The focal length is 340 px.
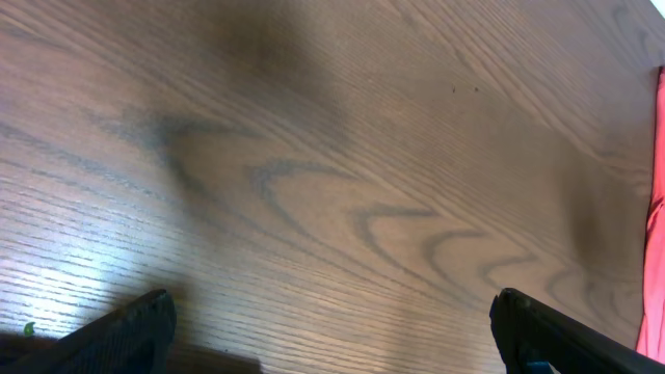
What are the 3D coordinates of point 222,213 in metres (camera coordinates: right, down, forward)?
(-0.094, 0.022, 0.282)

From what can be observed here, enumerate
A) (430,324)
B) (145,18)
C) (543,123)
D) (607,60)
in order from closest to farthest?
(145,18) < (430,324) < (543,123) < (607,60)

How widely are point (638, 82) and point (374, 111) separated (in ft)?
1.831

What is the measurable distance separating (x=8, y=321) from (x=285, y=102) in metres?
0.253

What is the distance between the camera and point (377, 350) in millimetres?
351

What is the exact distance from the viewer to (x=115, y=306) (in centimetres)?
24.8

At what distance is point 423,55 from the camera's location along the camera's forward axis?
1.230ft

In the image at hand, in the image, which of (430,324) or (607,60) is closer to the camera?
(430,324)

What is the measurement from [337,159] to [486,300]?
271mm

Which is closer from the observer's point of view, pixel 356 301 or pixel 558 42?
pixel 356 301

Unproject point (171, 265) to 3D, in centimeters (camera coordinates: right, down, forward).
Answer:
(-12.9, 6.1, 26.5)

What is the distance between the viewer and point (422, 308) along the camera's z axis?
377 mm

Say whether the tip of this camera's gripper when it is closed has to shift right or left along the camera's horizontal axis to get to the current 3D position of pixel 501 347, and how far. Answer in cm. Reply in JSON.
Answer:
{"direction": "right", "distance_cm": 4.7}

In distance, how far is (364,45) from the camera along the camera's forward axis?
341 mm

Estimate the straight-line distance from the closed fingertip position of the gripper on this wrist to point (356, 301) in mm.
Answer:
258

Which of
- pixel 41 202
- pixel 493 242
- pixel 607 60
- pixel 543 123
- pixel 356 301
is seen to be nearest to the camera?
pixel 41 202

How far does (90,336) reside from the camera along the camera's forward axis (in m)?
0.065

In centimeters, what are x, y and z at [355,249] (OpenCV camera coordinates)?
(2.0, 6.2, 33.8)

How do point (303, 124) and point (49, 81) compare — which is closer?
point (49, 81)

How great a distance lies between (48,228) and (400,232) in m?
0.300

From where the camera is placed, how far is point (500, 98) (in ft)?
1.413

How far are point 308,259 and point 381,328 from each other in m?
0.116

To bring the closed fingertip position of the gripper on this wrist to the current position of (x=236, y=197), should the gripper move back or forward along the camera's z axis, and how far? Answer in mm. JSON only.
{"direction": "forward", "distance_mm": 192}

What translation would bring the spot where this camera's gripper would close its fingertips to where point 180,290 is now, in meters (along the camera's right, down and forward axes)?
(-0.123, 0.048, 0.173)

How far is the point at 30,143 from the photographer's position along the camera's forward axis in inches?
8.92

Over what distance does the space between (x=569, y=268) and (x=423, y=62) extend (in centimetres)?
38.5

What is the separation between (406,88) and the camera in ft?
1.199
